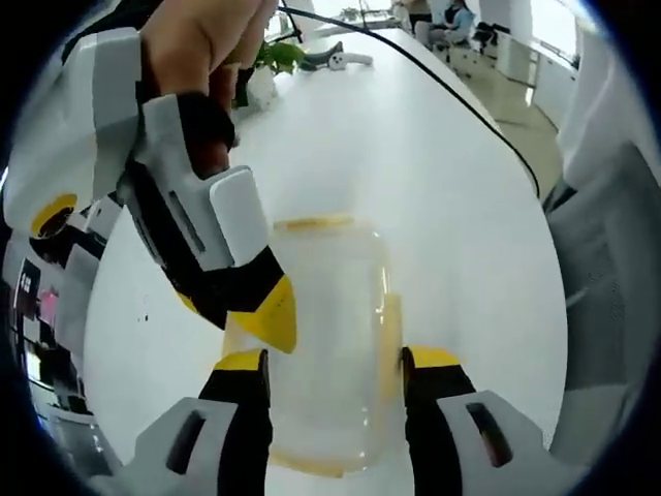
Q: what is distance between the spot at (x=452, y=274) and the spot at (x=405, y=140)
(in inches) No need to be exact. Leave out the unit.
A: 8
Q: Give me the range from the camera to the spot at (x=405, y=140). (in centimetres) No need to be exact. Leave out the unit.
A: 28
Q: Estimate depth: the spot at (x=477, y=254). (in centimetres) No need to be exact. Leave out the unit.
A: 19
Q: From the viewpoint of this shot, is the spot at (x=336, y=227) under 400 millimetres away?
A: Yes.
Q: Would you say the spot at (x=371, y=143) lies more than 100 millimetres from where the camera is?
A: Yes.
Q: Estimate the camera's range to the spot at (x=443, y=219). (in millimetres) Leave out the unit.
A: 215
